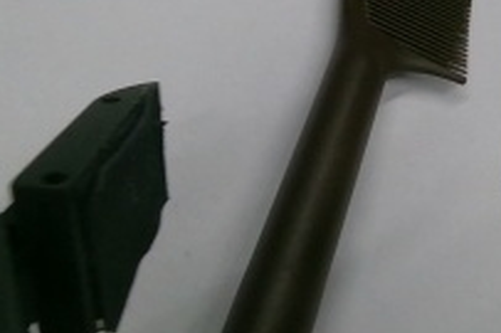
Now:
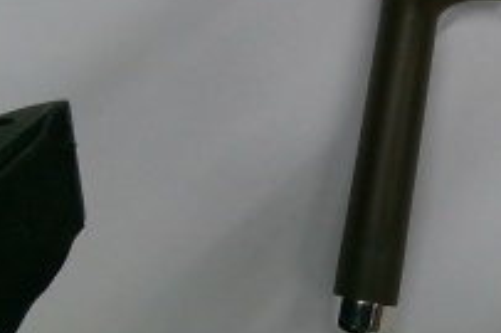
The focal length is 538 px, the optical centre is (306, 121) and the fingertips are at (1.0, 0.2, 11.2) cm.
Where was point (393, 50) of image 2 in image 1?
[338, 86]
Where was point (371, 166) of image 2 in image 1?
[296, 188]
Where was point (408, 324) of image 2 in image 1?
out of view
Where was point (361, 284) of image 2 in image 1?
[260, 324]
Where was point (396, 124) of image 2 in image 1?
[331, 153]
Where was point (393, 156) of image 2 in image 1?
[324, 183]
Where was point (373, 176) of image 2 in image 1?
[298, 199]
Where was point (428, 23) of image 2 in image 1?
[376, 72]
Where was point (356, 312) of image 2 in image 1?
out of view
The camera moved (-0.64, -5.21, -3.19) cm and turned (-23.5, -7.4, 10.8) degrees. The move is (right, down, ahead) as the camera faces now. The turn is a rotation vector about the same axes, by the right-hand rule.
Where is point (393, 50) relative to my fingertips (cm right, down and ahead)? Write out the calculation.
Same point in image 1: (338, 86)
Lens distortion: small
Corrected for the turn = (338, 86) rotated by (23.5, 7.4, -10.8) degrees = (387, -171)
Parallax in y = -171 - 50 = -221 px
Pixels from centre = -171 - 121 = -292 px
Depth = (focal length * move down - pixels from centre * move ahead) / parallax = (538 * (-5.21) - (-292) * (-3.19)) / (-221) = (-2802.98 - 931.48) / (-221) = -3734.46 / (-221) = 16.9 cm
Right of the camera = (x - centre x) * depth / focal length = (393 - 306) * 16.9 / 538 = 2.7 cm
Down from the camera = (y - centre y) * depth / focal length = (50 - 121) * 16.9 / 538 = -2.2 cm
Offset = (right, down, depth) - fingertips = (2.7, -2.2, 16.9) - (1.0, 0.2, 11.2) = (1.7, -2.4, 5.7) cm
Between the fingers? no
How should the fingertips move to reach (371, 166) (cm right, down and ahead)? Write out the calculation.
Same point in image 1: (296, 188)
Lens distortion: small
Corrected for the turn = (296, 188) rotated by (23.5, 7.4, -10.8) degrees = (359, -43)
Parallax in y = -43 - 166 = -209 px
Pixels from centre = -43 - 121 = -164 px
Depth = (focal length * move down - pixels from centre * move ahead) / parallax = (538 * (-5.21) - (-164) * (-3.19)) / (-209) = (-2802.98 - 523.16) / (-209) = -3326.14 / (-209) = 15.9 cm
Right of the camera = (x - centre x) * depth / focal length = (371 - 306) * 15.9 / 538 = 1.9 cm
Down from the camera = (y - centre y) * depth / focal length = (166 - 121) * 15.9 / 538 = 1.3 cm
Offset = (right, down, depth) - fingertips = (1.9, 1.3, 15.9) - (1.0, 0.2, 11.2) = (0.9, 1.1, 4.7) cm
Between the fingers? no
